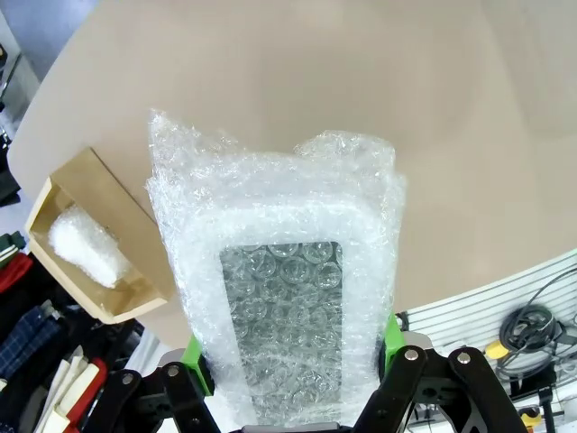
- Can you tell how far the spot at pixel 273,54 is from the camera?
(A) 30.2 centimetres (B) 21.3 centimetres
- (A)
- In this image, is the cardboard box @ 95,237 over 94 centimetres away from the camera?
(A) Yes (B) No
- (B)
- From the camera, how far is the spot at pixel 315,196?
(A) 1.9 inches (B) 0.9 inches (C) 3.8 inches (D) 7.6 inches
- (C)
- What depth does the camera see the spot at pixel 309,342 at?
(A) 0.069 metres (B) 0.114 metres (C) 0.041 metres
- (B)
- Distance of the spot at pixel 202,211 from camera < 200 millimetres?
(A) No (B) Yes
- (B)
